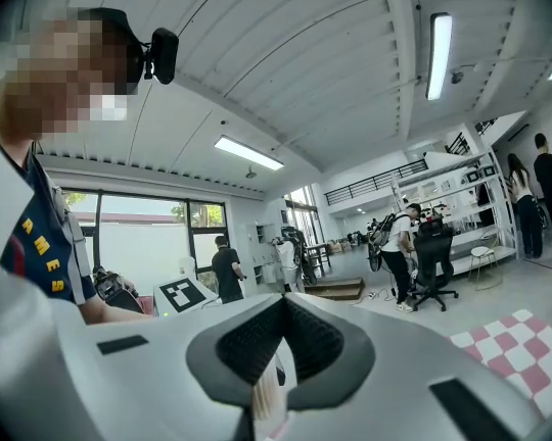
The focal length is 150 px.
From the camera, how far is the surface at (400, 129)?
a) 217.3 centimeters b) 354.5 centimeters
a
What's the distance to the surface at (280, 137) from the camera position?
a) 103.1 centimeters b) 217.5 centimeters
b
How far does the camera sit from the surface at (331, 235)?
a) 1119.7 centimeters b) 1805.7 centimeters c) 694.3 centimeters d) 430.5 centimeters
d
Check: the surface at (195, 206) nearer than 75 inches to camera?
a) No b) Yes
a
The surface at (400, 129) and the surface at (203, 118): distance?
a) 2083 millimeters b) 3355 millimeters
b
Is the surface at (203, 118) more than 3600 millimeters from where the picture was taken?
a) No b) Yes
a
